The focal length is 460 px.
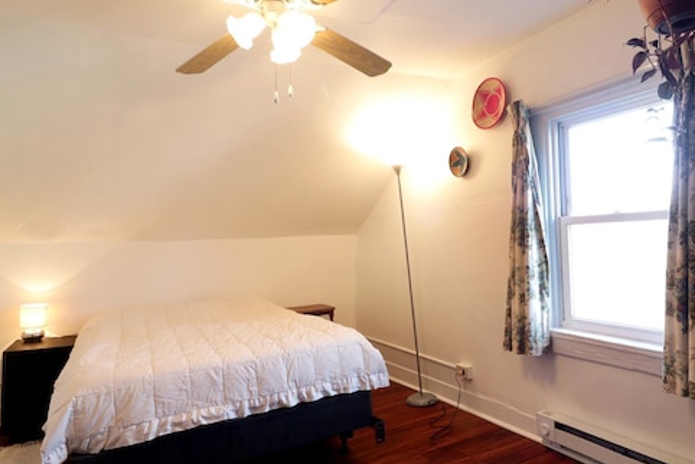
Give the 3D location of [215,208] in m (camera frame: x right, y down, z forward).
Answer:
(-1.11, -0.20, 4.01)

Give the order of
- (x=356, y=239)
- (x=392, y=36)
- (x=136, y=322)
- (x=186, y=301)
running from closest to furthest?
1. (x=392, y=36)
2. (x=136, y=322)
3. (x=186, y=301)
4. (x=356, y=239)

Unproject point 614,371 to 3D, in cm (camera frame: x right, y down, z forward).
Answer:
(141, 73, 231)

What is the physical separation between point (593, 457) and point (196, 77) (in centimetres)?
316

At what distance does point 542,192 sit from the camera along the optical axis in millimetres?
2752

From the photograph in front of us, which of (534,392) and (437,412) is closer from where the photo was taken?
(534,392)

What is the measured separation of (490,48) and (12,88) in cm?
280

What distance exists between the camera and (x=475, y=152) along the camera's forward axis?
321 cm

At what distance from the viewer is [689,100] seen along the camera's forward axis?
1867 millimetres

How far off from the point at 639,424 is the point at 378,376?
1.37m

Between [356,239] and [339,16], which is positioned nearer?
[339,16]

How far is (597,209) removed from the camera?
2548mm

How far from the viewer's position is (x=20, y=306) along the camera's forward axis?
12.0 ft

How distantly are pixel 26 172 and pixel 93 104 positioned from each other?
744 mm

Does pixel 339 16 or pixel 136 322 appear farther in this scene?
pixel 136 322

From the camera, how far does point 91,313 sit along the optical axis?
3875 mm

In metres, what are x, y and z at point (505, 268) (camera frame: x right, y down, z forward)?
(1.04, 0.24, 2.95)

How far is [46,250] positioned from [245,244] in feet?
5.07

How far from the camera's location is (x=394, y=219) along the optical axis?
13.8 feet

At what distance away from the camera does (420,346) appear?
3.85 meters

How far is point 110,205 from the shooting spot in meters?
3.64

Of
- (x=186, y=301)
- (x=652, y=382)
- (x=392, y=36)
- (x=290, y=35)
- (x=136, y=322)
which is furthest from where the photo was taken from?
(x=186, y=301)

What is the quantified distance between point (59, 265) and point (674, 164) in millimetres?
4194
